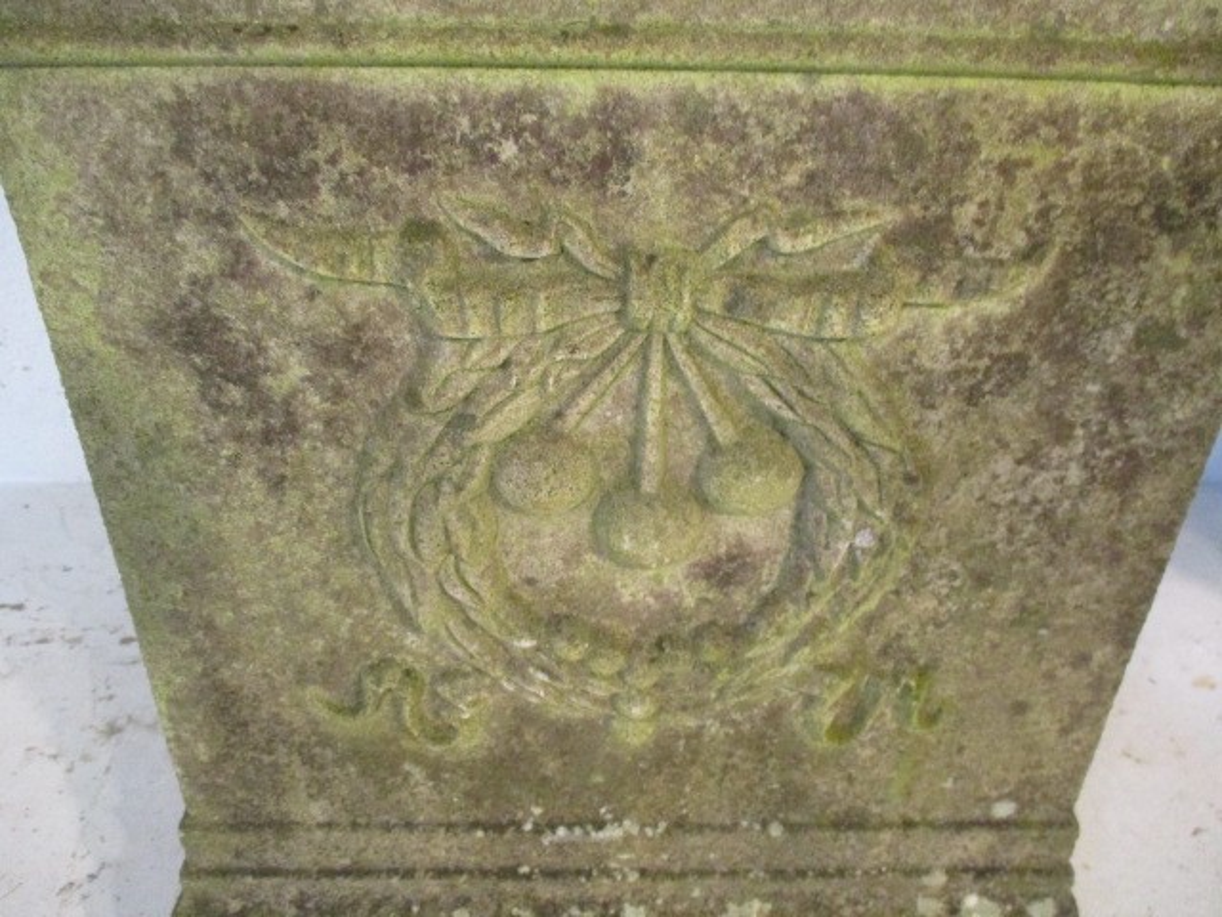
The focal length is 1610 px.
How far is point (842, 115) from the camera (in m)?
0.48
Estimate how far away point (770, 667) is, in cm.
58.0
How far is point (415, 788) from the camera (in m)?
0.62
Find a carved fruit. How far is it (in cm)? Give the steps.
Location: (648, 528)
Opposite edges: (594, 526), (703, 528)
Span in pixels = sqrt((703 - 594)**2 + (528 - 526)**2) = 109 px
Physical span ~ 3.7 cm
Depth = focal length * physical span / span in pixels = 1610 * 3.7 / 109 = 54.7 cm
